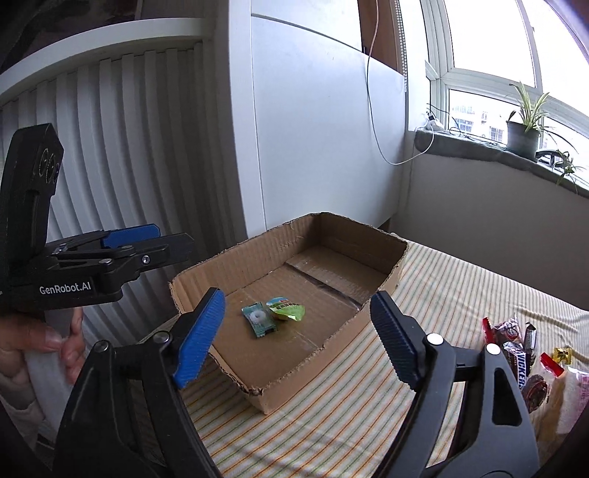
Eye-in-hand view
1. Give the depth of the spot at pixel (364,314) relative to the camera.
0.198 m
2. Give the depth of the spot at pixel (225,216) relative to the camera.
0.358 m
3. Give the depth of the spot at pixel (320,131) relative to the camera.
0.379 m
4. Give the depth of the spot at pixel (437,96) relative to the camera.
1.003 m
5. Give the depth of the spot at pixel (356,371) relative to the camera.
0.184 m
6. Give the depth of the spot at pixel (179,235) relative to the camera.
0.132 m
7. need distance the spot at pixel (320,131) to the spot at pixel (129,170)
0.335 m
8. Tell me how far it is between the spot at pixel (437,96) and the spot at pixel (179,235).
1.531 m
